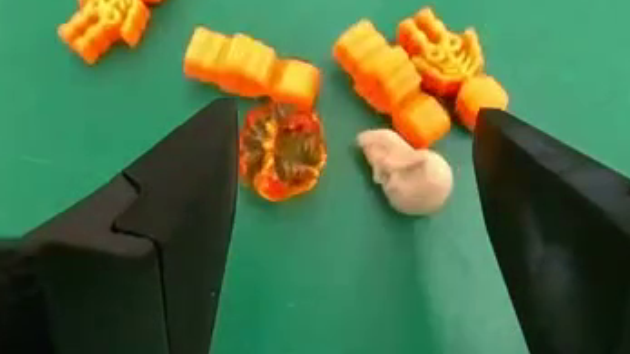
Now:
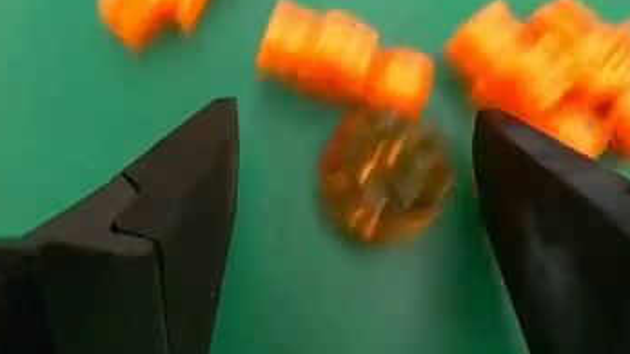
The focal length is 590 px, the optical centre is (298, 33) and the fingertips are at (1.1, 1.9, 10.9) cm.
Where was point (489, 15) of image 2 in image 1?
[358, 30]
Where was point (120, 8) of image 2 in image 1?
[76, 36]
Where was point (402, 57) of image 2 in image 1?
[293, 65]
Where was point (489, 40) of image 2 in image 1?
[358, 50]
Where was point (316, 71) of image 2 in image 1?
[227, 79]
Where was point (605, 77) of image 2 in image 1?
[449, 73]
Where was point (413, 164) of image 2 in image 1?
[303, 144]
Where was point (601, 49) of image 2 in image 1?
[447, 52]
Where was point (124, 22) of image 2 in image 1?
[79, 47]
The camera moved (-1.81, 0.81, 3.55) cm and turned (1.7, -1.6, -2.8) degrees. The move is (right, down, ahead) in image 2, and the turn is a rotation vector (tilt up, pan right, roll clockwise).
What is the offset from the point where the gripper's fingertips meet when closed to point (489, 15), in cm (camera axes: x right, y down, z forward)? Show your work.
Match in image 1: (358, 30)
Lens distortion: small
With the camera's turn undone = (358, 30) rotated by (-1.7, 1.6, 2.8) degrees = (374, 51)
Parallax in x = 374 - 489 = -115 px
Pixels from centre = 374 - 298 = 76 px
Depth = (focal length * move right - pixels from centre * move ahead) / parallax = (590 * (-1.81) - 76 * 3.55) / (-115) = (-1067.9 - 269.8) / (-115) = -1337.7 / (-115) = 11.6 cm
Right of the camera = (x - centre x) * depth / focal length = (489 - 298) * 11.6 / 590 = 3.8 cm
Down from the camera = (y - centre y) * depth / focal length = (15 - 33) * 11.6 / 590 = -0.4 cm
Offset = (right, down, depth) - fingertips = (3.8, -0.4, 11.6) - (1.1, 1.9, 10.9) = (2.7, -2.3, 0.7) cm
Between the fingers? no
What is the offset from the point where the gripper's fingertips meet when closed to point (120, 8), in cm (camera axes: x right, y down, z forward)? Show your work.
Match in image 1: (76, 36)
Lens distortion: small
With the camera's turn undone = (76, 36) rotated by (-1.7, 1.6, 2.8) degrees = (94, 43)
Parallax in y = 43 - 8 = 35 px
Pixels from centre = 43 - 33 = 10 px
Depth = (focal length * move down - pixels from centre * move ahead) / parallax = (590 * 0.81 - 10 * 3.55) / 35 = (477.9 - 35.5) / 35 = 442.4 / 35 = 12.6 cm
Right of the camera = (x - centre x) * depth / focal length = (120 - 298) * 12.6 / 590 = -3.8 cm
Down from the camera = (y - centre y) * depth / focal length = (8 - 33) * 12.6 / 590 = -0.5 cm
Offset = (right, down, depth) - fingertips = (-3.8, -0.5, 12.6) - (1.1, 1.9, 10.9) = (-4.9, -2.4, 1.7) cm
Between the fingers? no
